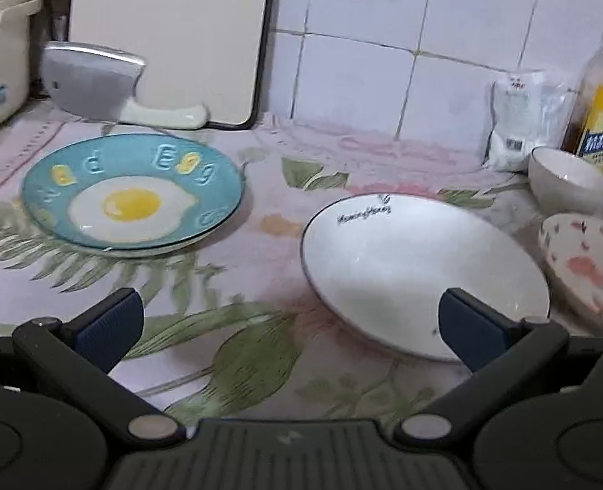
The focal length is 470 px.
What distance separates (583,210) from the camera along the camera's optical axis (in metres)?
0.479

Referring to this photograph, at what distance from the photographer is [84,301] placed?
1.011 feet

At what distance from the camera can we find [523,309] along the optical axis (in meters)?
0.338

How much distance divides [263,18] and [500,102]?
0.332 metres

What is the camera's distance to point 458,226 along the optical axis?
1.362 feet

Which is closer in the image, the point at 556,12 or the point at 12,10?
the point at 12,10

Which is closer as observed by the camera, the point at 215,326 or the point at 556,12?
the point at 215,326

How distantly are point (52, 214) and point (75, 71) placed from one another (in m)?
0.278

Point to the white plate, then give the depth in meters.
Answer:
(418,272), 0.388 meters

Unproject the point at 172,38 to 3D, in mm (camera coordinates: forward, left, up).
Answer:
(527, 162, 256)

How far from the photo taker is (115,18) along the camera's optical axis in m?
0.515

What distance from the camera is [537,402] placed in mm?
65

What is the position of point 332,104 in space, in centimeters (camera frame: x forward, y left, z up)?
(62.0, -4.4, 19.3)

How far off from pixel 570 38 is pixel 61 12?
0.713 m

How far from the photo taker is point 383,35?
561mm

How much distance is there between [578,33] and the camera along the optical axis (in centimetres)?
52.8

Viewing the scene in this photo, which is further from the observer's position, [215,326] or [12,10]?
[12,10]

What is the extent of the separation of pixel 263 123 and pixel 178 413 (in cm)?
43.3
